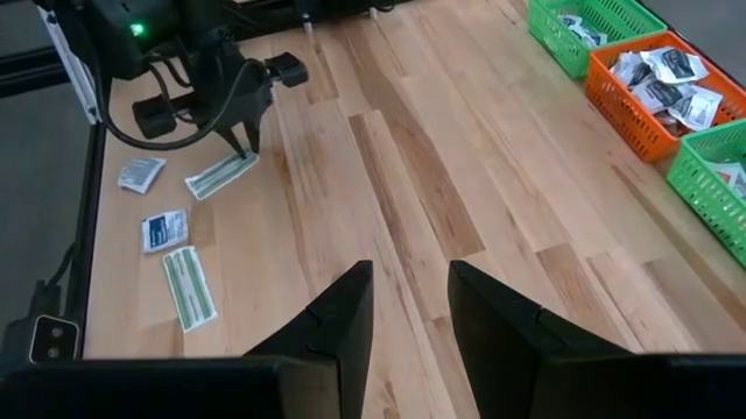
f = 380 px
For the fingertips to be even with the orange basket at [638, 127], the arm must advance 0.327 m.
